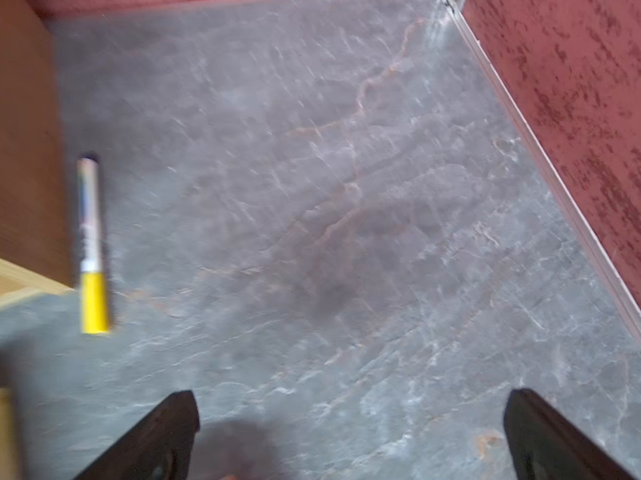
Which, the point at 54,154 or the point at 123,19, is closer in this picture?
the point at 54,154

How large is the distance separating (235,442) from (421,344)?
136 mm

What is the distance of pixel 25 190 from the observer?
23.4cm

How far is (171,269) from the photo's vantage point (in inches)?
10.19

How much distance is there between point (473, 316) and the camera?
0.25 meters

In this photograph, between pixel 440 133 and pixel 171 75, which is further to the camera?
pixel 171 75

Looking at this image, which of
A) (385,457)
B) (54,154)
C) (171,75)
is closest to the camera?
(385,457)

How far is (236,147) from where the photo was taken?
0.985 feet

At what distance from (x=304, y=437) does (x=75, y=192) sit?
24.8 cm

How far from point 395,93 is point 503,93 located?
0.17 meters

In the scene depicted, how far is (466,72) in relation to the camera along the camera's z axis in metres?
0.34

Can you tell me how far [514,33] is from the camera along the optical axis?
0.36 meters

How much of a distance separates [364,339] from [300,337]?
0.148 ft

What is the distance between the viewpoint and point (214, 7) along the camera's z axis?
1.206 ft

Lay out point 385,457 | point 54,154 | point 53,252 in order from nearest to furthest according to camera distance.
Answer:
point 385,457 → point 53,252 → point 54,154

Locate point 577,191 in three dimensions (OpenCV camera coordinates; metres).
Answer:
(0.274, -0.048, 0.330)

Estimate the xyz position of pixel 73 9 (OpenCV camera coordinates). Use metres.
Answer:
(-0.276, -0.243, 0.384)

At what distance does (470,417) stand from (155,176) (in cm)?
29.6

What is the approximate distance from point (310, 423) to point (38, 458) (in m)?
0.16

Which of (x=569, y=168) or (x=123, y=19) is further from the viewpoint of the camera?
(x=123, y=19)

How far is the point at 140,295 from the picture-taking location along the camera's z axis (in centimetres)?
25.2

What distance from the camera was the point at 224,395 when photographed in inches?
8.99

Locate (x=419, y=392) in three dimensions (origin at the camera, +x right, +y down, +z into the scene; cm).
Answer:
(6.9, 9.7, 22.8)
